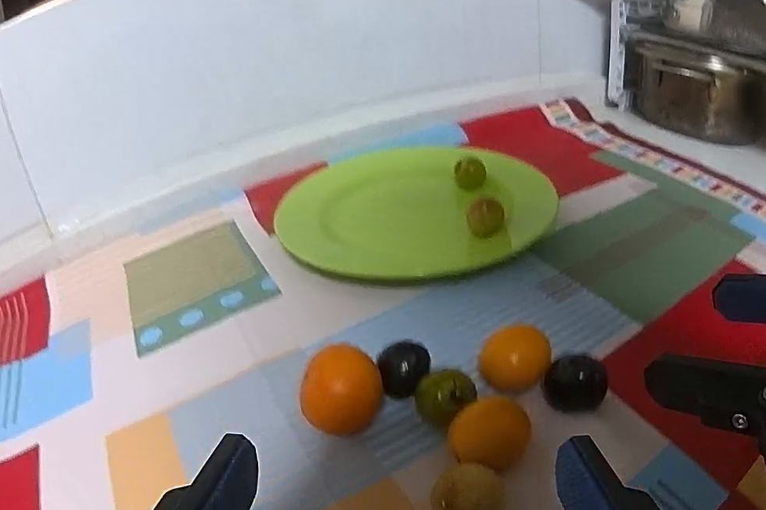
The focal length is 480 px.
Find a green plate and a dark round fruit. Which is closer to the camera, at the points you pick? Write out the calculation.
Green plate: pixel (383, 216), depth ≈ 37.3 cm
Dark round fruit: pixel (575, 383), depth ≈ 20.6 cm
Comparison: 20.6 < 37.3
Closer: dark round fruit
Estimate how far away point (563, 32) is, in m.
0.530
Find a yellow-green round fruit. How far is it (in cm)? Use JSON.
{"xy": [466, 496], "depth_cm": 16.6}
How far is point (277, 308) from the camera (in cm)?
30.2
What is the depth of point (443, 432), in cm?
21.7
